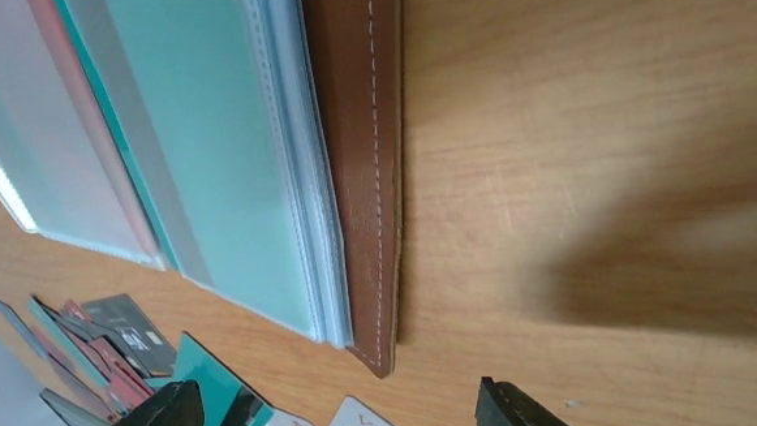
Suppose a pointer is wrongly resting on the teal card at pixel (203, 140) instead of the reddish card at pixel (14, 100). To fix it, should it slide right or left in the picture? left
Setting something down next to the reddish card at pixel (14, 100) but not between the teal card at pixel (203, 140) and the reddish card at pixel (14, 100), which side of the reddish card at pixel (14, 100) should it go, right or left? left
